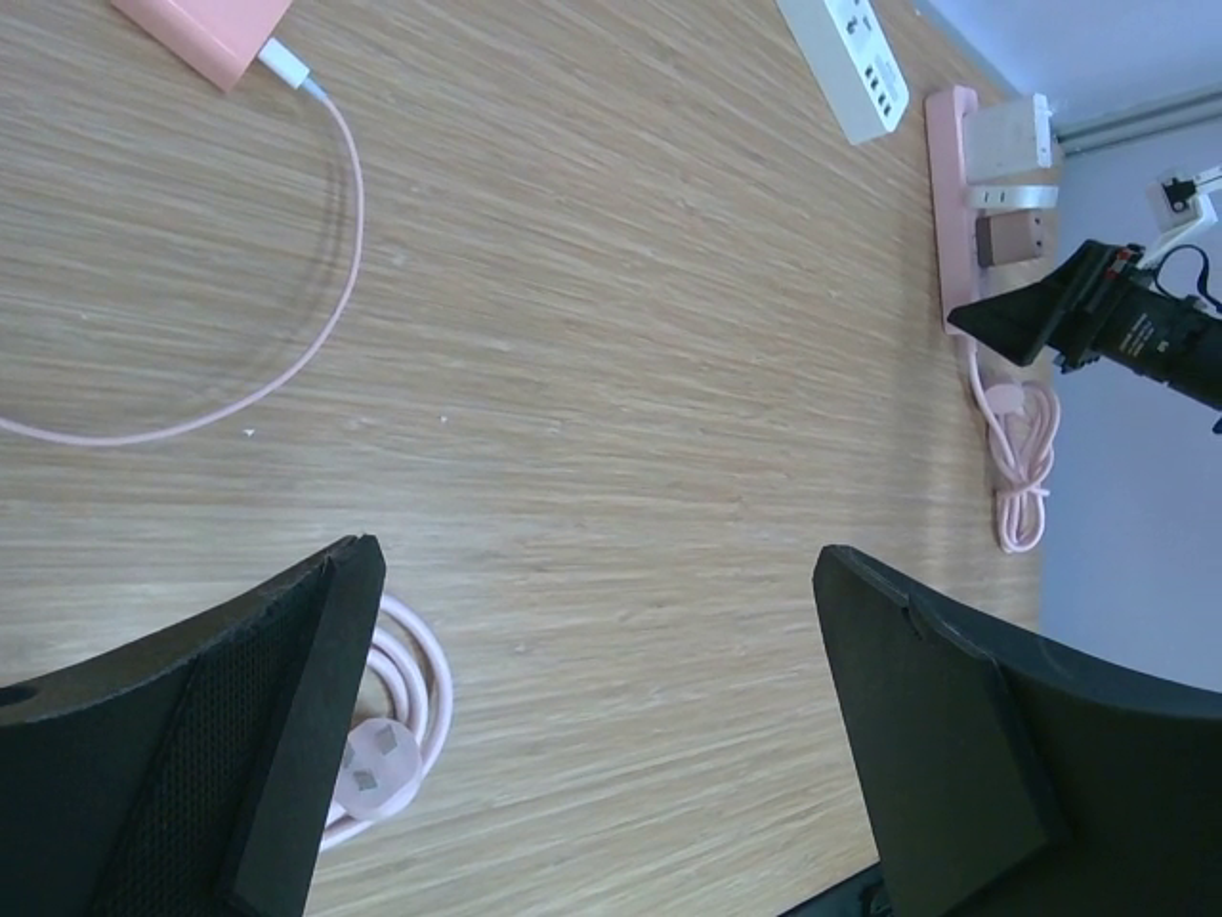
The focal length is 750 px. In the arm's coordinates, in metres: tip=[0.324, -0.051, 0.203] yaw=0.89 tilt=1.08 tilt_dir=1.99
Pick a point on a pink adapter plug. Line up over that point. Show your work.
Pink adapter plug: pixel (218, 37)
Where the gripper would land: (286, 519)
Gap right in the image ≈ -0.035 m
Gap up in the image ≈ 0.164 m
Image right, in the arm's axes = (cos(yaw), sin(yaw)) = (cos(0.89), sin(0.89)) = (0.629, 0.777)
Image up, in the arm's axes = (-sin(yaw), cos(yaw)) = (-0.777, 0.629)
Move = gap right × image right + gap up × image up = -0.035 × (0.629, 0.777) + 0.164 × (-0.777, 0.629) = (-0.149, 0.076) m
New position = tip + move = (0.324, -0.051) + (-0.149, 0.076) = (0.175, 0.025) m
Distance to move = √((-0.149)² + 0.076²) = 0.167 m
Lined up to begin with (within 0.02 m)? 0.167 ≥ 0.02, so no
